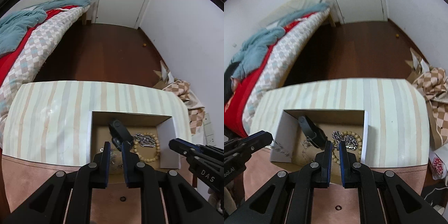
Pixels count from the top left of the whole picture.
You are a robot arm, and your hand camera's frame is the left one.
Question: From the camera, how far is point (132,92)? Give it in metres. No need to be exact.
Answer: 0.30

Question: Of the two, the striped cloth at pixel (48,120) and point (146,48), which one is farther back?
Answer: point (146,48)

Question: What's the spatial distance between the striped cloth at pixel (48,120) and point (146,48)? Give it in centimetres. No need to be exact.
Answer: 159

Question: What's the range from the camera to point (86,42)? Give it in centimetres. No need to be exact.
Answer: 110

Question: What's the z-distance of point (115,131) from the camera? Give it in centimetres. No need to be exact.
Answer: 19

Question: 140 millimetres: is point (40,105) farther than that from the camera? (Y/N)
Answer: Y

